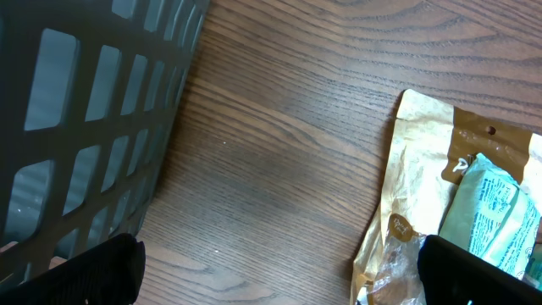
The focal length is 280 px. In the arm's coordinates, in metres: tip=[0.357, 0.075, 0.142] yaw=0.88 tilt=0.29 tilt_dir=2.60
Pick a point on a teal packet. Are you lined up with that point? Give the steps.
Teal packet: pixel (489, 225)
Where the gripper would land: (278, 163)
Gap right in the image ≈ 0.151 m
Gap up in the image ≈ -0.032 m
Image right, in the arm's axes = (cos(yaw), sin(yaw)) = (cos(0.88), sin(0.88)) = (0.637, 0.771)
Image up, in the arm's axes = (-sin(yaw), cos(yaw)) = (-0.771, 0.637)
Move = gap right * image right + gap up * image up = 0.151 * (0.637, 0.771) + (-0.032) * (-0.771, 0.637) = (0.121, 0.096) m
Goal = tip + move = (0.357, 0.075) + (0.121, 0.096) = (0.478, 0.171) m
Length of the move = sqrt(0.121^2 + 0.096^2) = 0.154 m
Lined up (within 0.02 m)? 0.154 >= 0.02, so no
